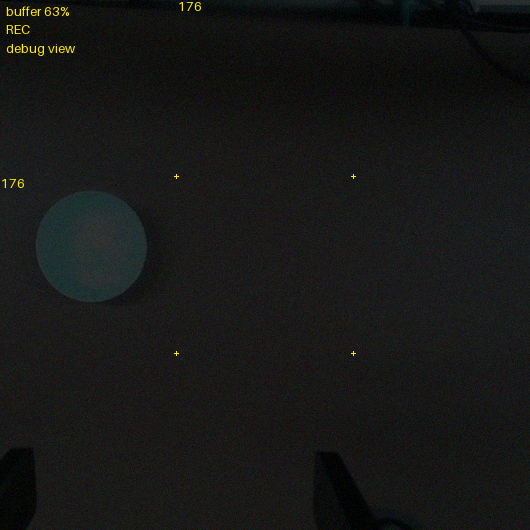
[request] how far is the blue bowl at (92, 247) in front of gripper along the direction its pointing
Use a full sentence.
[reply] The approach depth from the fingertips to the blue bowl at (92, 247) is about 39.7 centimetres.
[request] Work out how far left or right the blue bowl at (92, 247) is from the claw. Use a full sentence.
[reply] The arm's lateral step to align the jaws with the blue bowl at (92, 247) is 12.2 centimetres left.
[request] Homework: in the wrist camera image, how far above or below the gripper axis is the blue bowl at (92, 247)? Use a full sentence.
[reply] To bring the jaws onto the blue bowl at (92, 247) vertically in the wrist view, the gripper should travel 6.3 centimetres up.
